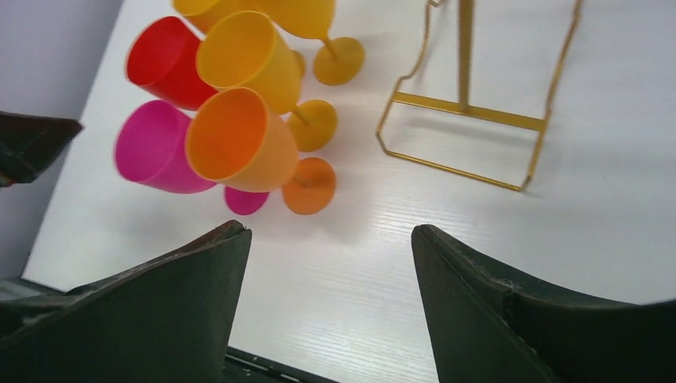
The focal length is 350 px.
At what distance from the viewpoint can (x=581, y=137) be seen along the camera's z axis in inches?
13.30

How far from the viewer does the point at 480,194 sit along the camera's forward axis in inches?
14.09

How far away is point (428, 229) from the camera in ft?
0.436

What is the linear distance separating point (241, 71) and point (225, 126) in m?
0.070

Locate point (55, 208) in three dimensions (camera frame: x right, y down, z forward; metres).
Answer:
(-0.501, 0.033, 0.608)

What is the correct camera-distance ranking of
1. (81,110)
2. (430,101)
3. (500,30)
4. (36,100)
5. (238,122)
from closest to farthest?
(238,122) < (430,101) < (500,30) < (36,100) < (81,110)

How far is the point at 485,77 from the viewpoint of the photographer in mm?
389

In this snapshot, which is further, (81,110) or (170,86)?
(81,110)

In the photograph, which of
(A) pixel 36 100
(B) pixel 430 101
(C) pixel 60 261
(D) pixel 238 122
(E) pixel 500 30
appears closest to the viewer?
(D) pixel 238 122

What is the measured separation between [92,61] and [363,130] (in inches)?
25.63

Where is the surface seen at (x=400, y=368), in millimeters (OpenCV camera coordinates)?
(65, 178, 342)

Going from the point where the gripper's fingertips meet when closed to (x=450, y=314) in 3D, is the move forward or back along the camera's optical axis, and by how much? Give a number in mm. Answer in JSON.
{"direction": "back", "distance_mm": 48}

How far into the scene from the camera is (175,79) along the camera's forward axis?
1.125 ft

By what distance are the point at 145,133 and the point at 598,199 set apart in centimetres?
44.8

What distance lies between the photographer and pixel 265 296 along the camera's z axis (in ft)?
1.363

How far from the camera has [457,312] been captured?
9.6 cm

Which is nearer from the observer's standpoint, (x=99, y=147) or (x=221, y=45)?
(x=221, y=45)

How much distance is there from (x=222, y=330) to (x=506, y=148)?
34.1 cm

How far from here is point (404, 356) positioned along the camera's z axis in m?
0.343

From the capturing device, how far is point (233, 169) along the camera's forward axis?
0.329 meters

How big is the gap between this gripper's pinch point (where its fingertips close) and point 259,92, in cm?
20.4

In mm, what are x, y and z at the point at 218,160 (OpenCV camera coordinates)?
(-108, -27, 318)

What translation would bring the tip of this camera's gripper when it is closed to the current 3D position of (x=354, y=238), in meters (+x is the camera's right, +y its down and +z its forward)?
(0.024, 0.038, 0.245)

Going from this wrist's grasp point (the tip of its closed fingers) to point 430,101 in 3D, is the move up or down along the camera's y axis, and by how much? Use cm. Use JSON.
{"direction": "up", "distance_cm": 10.9}

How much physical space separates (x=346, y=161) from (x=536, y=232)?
0.218 m

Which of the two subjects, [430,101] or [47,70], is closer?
[430,101]

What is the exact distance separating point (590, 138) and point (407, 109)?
187 millimetres
